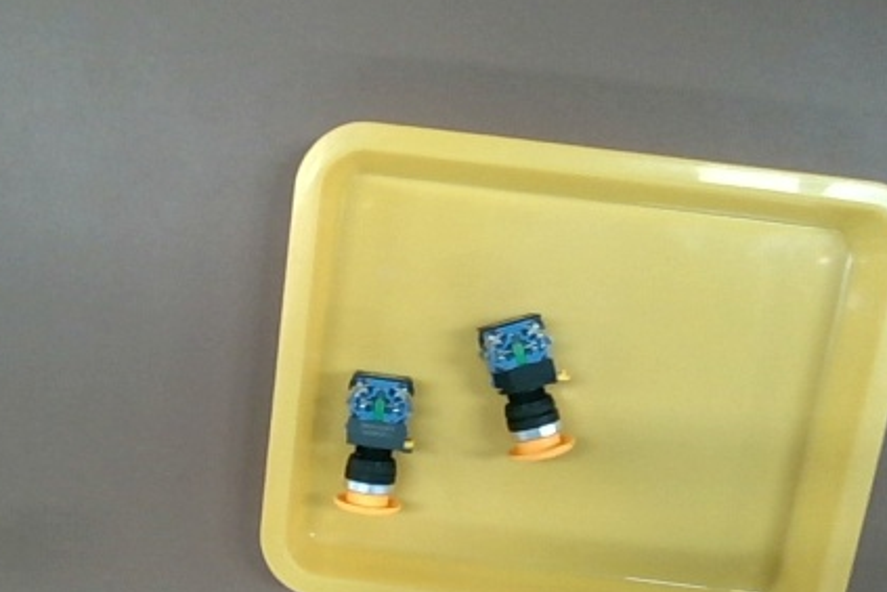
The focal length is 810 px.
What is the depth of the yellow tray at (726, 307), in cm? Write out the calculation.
Actual size ≈ 33.2 cm
Edge pixels: (280, 352), (884, 425)
Apparent size = √((884 − 280)² + (425 − 352)²) = 608 px
Depth = focal length × actual size ÷ apparent size = 810 × 33.2 ÷ 608 = 44.2 cm
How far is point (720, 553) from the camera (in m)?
0.481
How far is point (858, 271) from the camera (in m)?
0.444
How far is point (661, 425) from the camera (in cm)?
46.9
